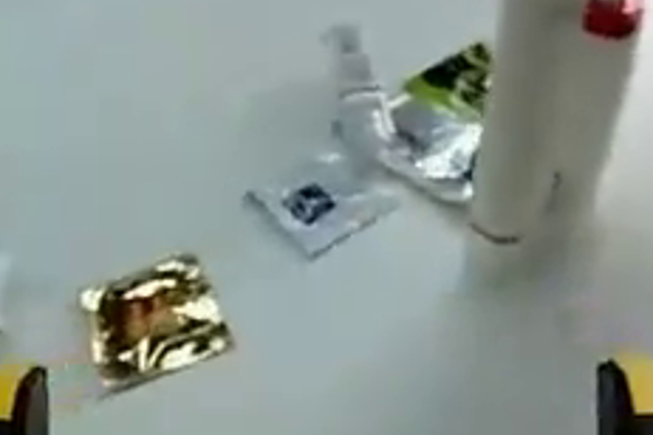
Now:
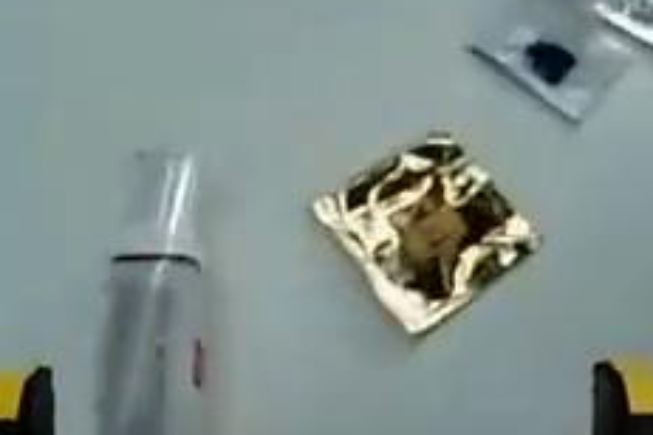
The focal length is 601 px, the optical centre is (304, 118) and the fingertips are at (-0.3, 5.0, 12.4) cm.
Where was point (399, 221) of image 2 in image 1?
[129, 314]
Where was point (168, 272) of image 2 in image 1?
out of view
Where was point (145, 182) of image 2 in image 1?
out of view
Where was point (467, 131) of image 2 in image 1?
[213, 255]
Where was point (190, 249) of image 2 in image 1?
out of view
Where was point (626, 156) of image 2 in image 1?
[351, 285]
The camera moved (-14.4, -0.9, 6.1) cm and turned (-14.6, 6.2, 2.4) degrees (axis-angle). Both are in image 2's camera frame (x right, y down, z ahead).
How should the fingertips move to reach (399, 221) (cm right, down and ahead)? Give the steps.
Match in image 1: (129, 314)
Lens distortion: large, but it mostly cancels out here
With the camera's turn undone = (129, 314) rotated by (14.6, -6.2, -2.4) degrees = (72, 167)
Disparity in x = 72 - 399 = -327 px
Pixels from centre = 72 - 304 = -232 px
Depth = (focal length * move right - pixels from centre * move ahead) / disparity = (601 * (-14.4) - (-232) * 6.1) / (-327) = (-8654.4 - (-1415.2)) / (-327) = -7239.2 / (-327) = 22.1 cm
Right of the camera ≈ 3.6 cm
Down from the camera ≈ 3.9 cm
From the fingertips = (right, down, depth) - fingertips = (3.6, 3.9, 22.1) - (-0.3, 5.0, 12.4) = (3.9, -1.1, 9.7) cm
Between the fingers? no
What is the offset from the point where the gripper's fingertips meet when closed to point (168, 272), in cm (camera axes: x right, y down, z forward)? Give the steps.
Match in image 1: out of view, so can't triangulate
Depth ≈ 17.4 cm
Right of the camera ≈ -4.1 cm
Down from the camera ≈ 4.7 cm
From the fingertips = (right, down, depth) - fingertips = (-4.1, 4.7, 17.4) - (-0.3, 5.0, 12.4) = (-3.8, -0.3, 5.0) cm
Between the fingers? no
